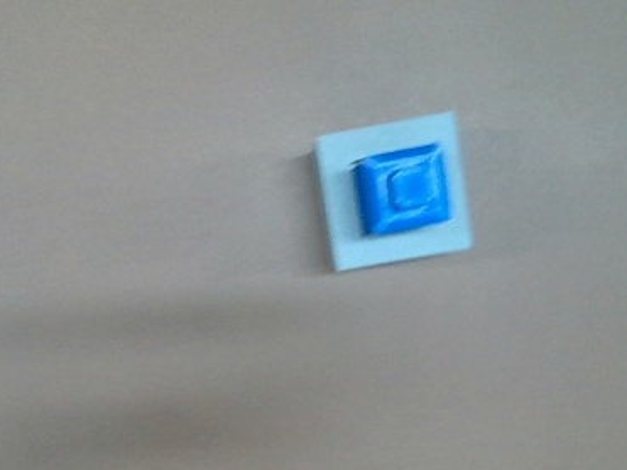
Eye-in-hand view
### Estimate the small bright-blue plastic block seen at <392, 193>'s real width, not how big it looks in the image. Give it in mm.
I'd say 91 millimeters.

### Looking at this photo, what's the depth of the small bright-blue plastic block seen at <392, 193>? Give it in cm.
41.3 centimeters, roughly.

